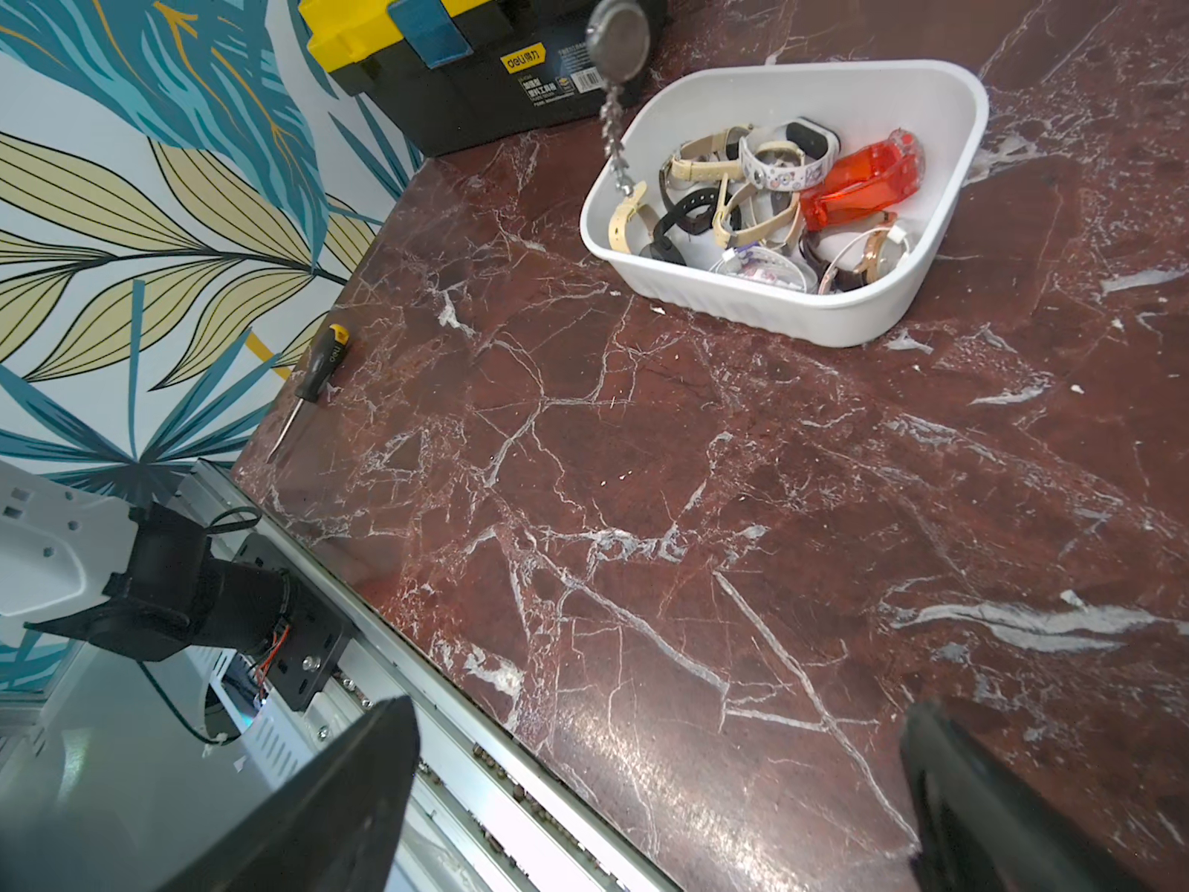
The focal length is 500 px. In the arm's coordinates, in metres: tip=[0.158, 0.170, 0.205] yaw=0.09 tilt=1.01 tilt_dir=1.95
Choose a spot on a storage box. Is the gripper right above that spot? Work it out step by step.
Storage box: pixel (799, 309)
Where the gripper would land: (806, 724)
Offset right in the image ≈ 0.030 m
Offset up in the image ≈ 0.193 m
Image right, in the arm's axes = (cos(yaw), sin(yaw)) = (cos(0.09), sin(0.09)) = (0.996, 0.090)
Image up, in the arm's axes = (-sin(yaw), cos(yaw)) = (-0.090, 0.996)
Move = offset right · image right + offset up · image up = 0.030 · (0.996, 0.090) + 0.193 · (-0.090, 0.996) = (0.013, 0.195) m
Target = tip + move = (0.158, 0.170) + (0.013, 0.195) = (0.171, 0.365) m
Distance to move = √(0.013² + 0.195²) = 0.195 m
Lined up (within 0.02 m)? 0.195 ≥ 0.02, so no
